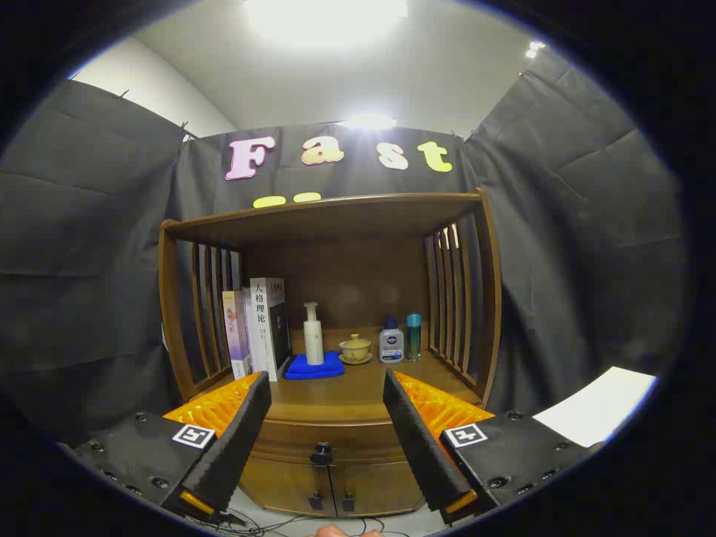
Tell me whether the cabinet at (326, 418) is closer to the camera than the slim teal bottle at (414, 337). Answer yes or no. Yes
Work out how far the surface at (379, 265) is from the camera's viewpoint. About 0.676 metres from the camera.
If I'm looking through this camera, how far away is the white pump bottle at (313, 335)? It's about 0.549 metres away.
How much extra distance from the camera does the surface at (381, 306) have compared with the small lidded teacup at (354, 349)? The surface at (381, 306) sits 0.112 metres further back.
